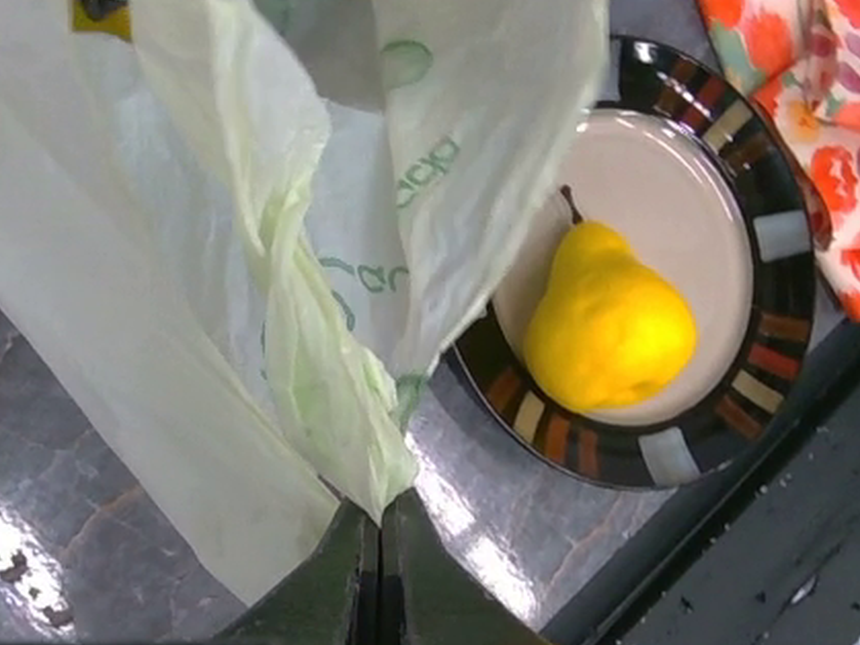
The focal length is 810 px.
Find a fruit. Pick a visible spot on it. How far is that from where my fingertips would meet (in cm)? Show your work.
Where the fingertips would meet: pixel (382, 500), depth ≈ 14.9 cm
Fruit: pixel (606, 325), depth ≈ 33.7 cm
Ahead = object depth - fingertip depth = 33.7 - 14.9 = 18.8 cm
Right of the fingertips ≈ 9.2 cm
Down from the fingertips ≈ -4.9 cm
Distance = sqrt(ahead^2 + right^2 + down^2) = sqrt(18.8^2 + 9.2^2 + (-4.9)^2) = 21.5 cm
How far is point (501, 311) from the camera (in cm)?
37.9
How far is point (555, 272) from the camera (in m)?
0.37
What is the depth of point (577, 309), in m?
0.34
